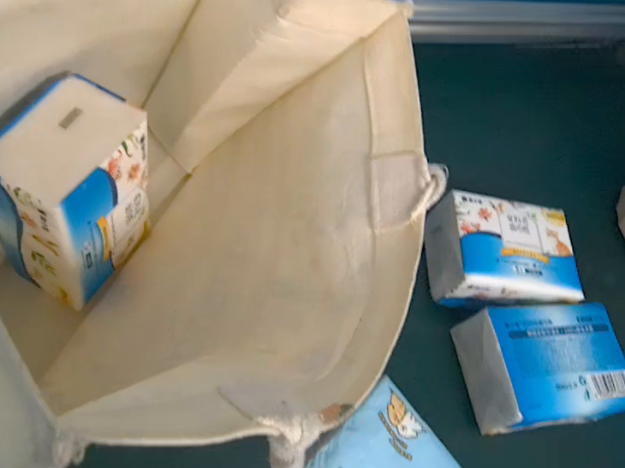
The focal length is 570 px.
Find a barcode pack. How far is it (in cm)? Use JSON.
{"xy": [543, 360], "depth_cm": 47.9}
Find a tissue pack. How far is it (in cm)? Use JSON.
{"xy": [63, 168], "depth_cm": 32.1}
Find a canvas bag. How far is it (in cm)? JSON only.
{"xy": [188, 8], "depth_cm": 34.2}
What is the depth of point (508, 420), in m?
0.462
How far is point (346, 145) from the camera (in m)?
0.309
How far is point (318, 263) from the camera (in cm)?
30.1
